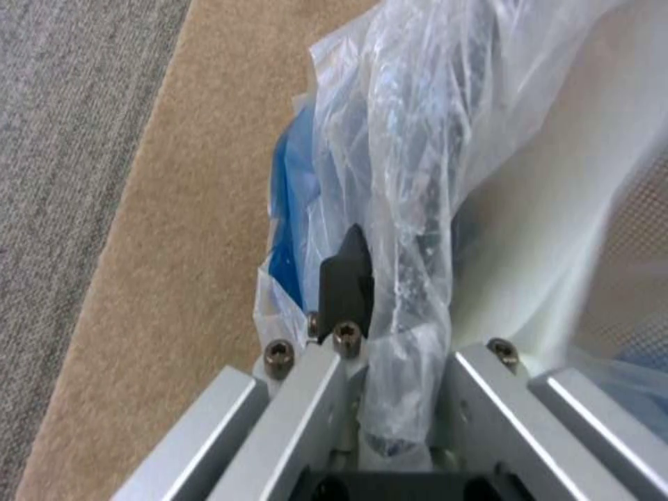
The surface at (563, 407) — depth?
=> About 0.077m
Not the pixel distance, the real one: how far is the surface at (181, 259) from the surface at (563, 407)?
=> About 0.343m
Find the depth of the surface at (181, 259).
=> About 0.347m
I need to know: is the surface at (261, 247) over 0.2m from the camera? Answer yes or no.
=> Yes
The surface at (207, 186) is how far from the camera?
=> About 0.370m
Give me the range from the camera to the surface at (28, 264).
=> About 0.336m
